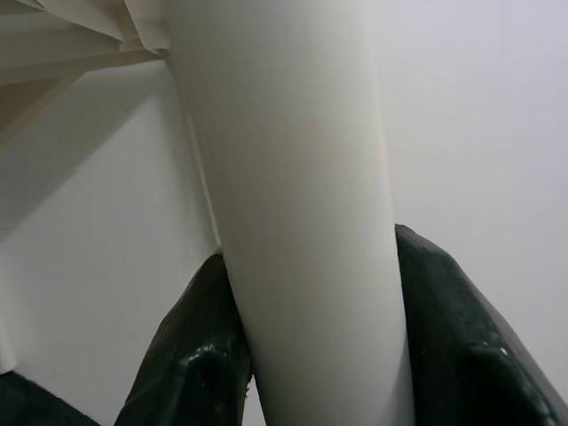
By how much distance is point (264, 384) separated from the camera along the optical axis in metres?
0.07

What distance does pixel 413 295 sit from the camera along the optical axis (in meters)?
0.07

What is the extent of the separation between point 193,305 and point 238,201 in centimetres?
2.2

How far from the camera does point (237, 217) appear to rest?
2.46 inches

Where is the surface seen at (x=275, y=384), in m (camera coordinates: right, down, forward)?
(-0.001, 0.033, 0.067)

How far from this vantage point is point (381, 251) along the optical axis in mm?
64

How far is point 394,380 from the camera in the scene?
65 millimetres

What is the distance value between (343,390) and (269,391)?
0.01 meters

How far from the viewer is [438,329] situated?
60 mm

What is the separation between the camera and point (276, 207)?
58 mm

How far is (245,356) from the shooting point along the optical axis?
67 mm

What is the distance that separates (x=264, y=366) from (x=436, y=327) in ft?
0.10

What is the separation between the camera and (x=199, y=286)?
2.81 inches

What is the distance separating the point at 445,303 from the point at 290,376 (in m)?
0.03

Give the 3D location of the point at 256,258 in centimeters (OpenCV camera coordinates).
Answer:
(-0.5, 0.8, 6.1)

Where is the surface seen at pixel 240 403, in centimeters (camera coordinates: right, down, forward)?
(-0.8, 3.6, 6.6)

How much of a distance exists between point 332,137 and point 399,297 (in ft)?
0.11
